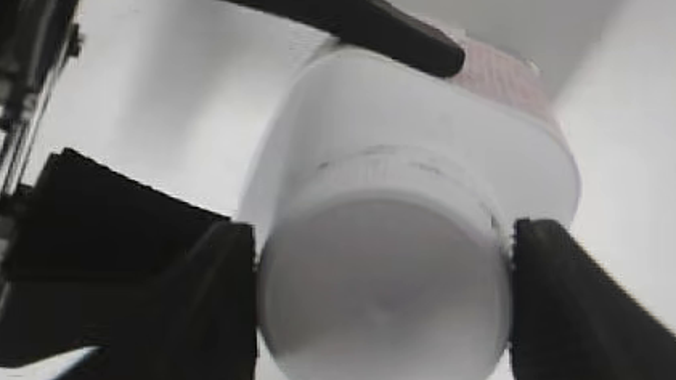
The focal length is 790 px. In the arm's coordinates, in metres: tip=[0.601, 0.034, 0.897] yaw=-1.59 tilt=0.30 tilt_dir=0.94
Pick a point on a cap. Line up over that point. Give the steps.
Cap: at (381, 303)
Where the gripper would land: (388, 280)
Gap right in the image ~ 0.000 m
Gap up in the image ~ -0.001 m
Image right, in the arm's axes = (cos(yaw), sin(yaw)) = (cos(-1.59), sin(-1.59)) = (-0.019, -1.000)
Image up, in the arm's axes = (-sin(yaw), cos(yaw)) = (1.000, -0.019)
Move = gap right * image right + gap up * image up = 0.000 * (-0.019, -1.000) + (-0.001) * (1.000, -0.019) = (-0.001, 0.000) m
New position = tip + move = (0.601, 0.034) + (-0.001, 0.000) = (0.600, 0.034) m
Distance to move = sqrt((-0.001)**2 + 0.000**2) = 0.001 m
Lined up before the move (within 0.02 m)? 0.001 < 0.02, so yes
